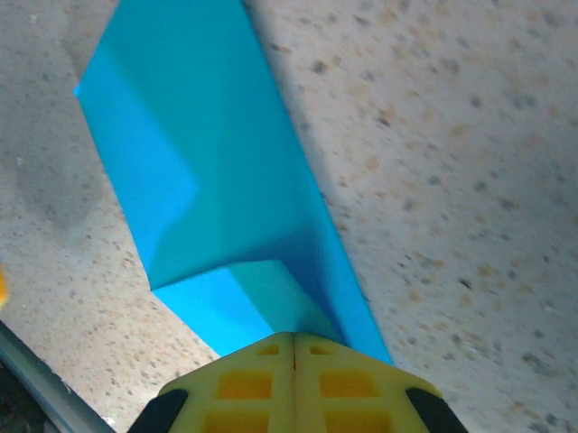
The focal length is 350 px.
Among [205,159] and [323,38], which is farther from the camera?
[205,159]

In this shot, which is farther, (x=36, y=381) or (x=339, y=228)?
(x=36, y=381)

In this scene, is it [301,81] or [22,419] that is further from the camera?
[22,419]

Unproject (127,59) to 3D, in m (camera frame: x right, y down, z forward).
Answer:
(-0.065, -0.065, 0.141)

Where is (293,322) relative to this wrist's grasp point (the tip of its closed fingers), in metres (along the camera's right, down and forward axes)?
(-0.001, -0.007, 0.002)

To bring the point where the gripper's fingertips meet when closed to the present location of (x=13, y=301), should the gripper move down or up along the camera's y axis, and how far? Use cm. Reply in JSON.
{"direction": "down", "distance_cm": 2.9}

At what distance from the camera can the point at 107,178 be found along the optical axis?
168 millimetres

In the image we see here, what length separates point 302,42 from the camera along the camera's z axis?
99mm

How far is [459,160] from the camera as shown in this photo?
0.261ft

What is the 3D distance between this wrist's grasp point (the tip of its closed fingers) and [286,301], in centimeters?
1.3

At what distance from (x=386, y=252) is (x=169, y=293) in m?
0.093

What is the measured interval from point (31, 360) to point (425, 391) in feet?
1.043

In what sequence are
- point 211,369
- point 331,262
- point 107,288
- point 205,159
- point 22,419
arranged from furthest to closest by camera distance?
point 22,419
point 107,288
point 205,159
point 331,262
point 211,369

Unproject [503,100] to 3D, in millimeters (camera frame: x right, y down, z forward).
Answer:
(45, -25, 73)

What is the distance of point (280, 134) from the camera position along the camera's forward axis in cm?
9.8

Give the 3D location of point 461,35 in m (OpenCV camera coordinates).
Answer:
(0.037, -0.040, 0.076)

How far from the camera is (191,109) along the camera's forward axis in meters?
0.116

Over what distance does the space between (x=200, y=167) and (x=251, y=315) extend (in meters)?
0.051

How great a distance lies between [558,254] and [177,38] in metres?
0.124

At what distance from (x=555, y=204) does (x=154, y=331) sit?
0.515 feet

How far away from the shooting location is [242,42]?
10.2cm

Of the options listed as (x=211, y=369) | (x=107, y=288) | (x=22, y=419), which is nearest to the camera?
(x=211, y=369)

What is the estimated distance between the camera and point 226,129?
0.352ft

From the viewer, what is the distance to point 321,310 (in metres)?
0.090

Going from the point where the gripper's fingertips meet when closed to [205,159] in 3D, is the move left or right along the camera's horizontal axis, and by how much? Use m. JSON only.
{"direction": "left", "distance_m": 0.029}

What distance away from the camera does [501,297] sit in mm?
78
